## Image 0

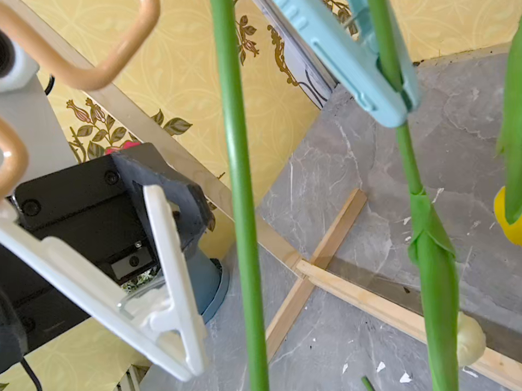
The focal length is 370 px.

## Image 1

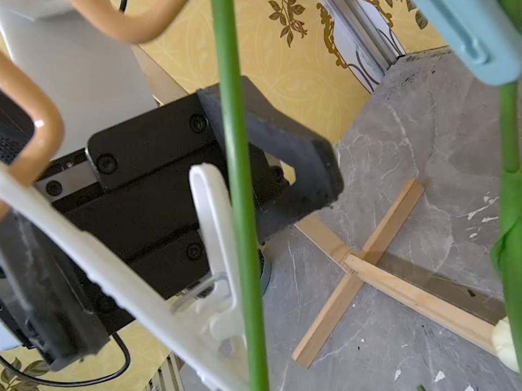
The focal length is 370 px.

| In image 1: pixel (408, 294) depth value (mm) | 360 |
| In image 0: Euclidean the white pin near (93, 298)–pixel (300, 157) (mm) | 649 |
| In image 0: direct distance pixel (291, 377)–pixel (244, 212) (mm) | 409 |
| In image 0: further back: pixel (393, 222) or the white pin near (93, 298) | pixel (393, 222) |
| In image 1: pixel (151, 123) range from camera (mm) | 135 |
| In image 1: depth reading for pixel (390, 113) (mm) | 656 |
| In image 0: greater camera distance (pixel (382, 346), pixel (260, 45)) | pixel (260, 45) |
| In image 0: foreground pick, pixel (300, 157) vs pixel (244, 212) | pixel (244, 212) |
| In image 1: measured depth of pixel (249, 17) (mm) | 692 |
